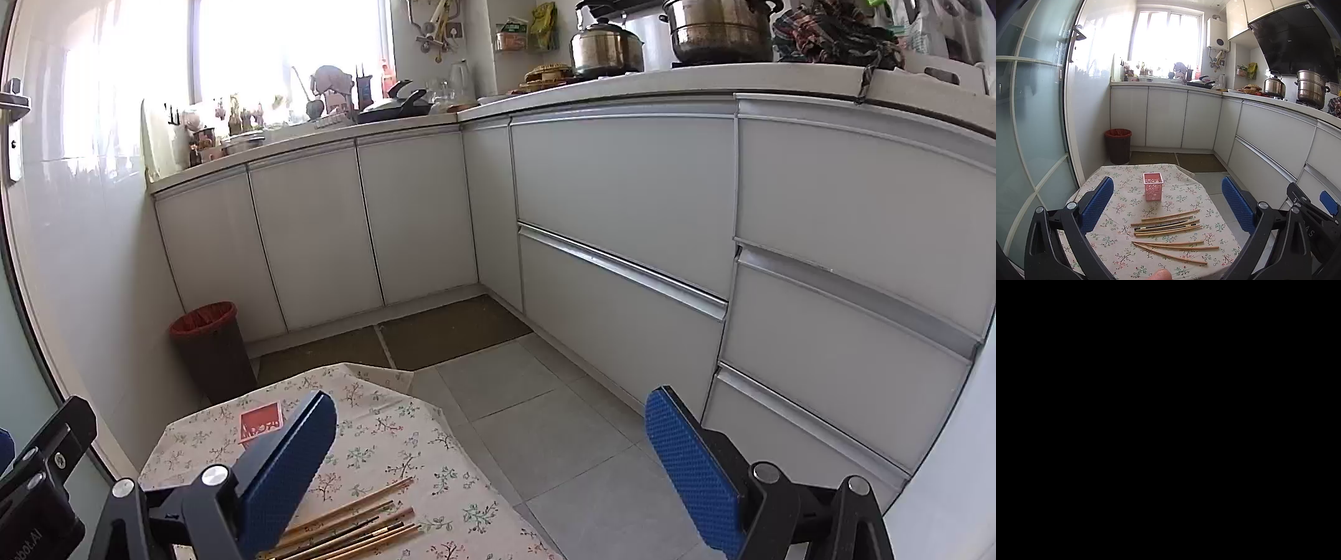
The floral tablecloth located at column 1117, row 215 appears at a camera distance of 0.427 meters.
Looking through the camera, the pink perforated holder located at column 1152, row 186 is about 0.505 meters away.
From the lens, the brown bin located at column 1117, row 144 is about 1.150 meters away.
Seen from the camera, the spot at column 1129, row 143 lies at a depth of 1.245 meters.
